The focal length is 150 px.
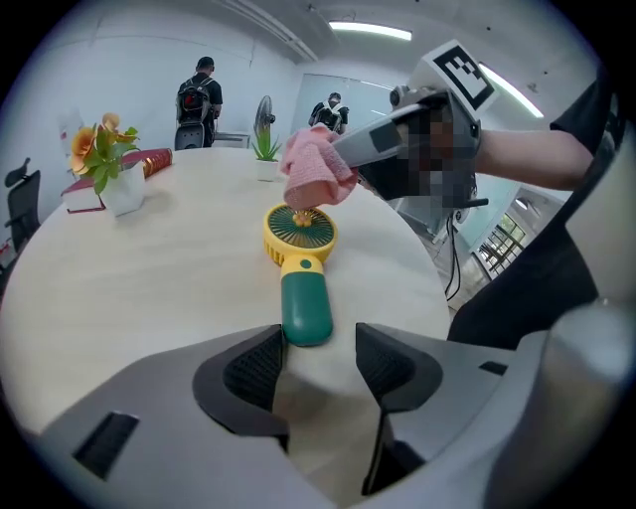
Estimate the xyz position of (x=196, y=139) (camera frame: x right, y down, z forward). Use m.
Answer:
(-1.268, -1.191, 1.094)

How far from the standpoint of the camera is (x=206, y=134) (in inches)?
45.80

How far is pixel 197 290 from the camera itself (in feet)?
0.367

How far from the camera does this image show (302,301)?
107mm

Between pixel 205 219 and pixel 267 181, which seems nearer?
pixel 205 219

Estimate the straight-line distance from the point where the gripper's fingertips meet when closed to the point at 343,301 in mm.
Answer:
41

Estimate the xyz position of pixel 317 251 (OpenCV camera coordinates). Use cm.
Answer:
(0.0, -0.2, 13.6)

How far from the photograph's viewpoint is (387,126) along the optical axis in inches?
3.62

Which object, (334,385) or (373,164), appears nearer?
(334,385)

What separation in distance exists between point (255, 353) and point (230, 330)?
56mm

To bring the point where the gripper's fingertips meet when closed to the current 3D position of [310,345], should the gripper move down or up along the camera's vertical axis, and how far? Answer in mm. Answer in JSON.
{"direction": "down", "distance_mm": 21}

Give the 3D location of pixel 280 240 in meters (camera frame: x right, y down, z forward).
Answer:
(-0.033, -0.012, 0.132)

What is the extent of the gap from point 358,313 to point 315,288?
59 millimetres

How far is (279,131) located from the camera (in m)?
3.003

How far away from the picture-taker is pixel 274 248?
0.137 metres

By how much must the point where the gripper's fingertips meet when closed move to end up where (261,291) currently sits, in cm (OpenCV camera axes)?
(-5.9, -1.8, 2.2)

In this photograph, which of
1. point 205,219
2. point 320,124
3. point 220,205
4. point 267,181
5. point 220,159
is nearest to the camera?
point 320,124

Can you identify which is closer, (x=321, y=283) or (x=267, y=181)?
(x=321, y=283)

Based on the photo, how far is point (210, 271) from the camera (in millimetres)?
129

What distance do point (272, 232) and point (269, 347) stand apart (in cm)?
9.6

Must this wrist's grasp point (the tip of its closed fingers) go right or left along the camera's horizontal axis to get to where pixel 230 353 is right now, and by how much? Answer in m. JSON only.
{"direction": "left", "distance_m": 0.045}

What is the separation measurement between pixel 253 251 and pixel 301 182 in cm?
9.6

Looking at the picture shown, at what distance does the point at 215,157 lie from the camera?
16.25 inches

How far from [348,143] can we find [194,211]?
22.5cm

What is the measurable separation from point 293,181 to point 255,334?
10.9 centimetres

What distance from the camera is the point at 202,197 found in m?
0.215

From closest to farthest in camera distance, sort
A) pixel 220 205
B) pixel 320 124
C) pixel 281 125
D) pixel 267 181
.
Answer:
pixel 320 124 → pixel 220 205 → pixel 267 181 → pixel 281 125
